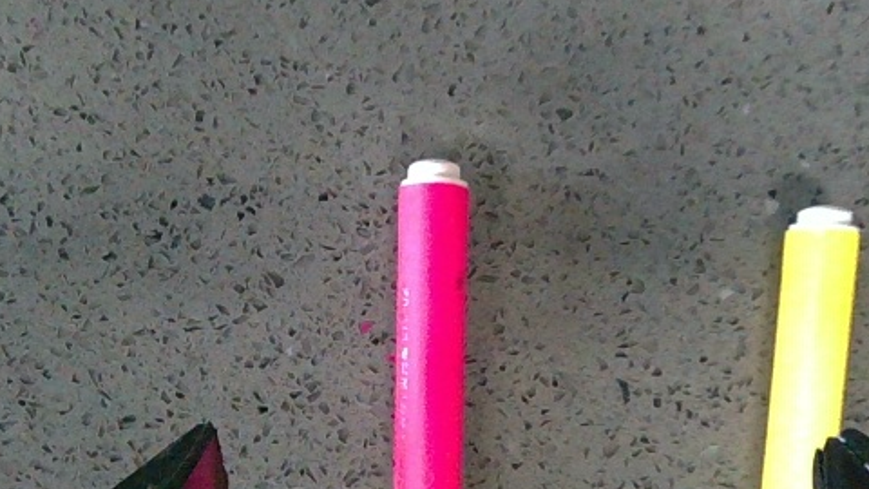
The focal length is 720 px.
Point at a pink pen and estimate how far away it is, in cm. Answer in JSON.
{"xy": [435, 196], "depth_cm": 15.2}
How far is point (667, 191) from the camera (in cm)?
16.7
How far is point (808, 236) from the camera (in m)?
0.157
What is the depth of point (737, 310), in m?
0.167
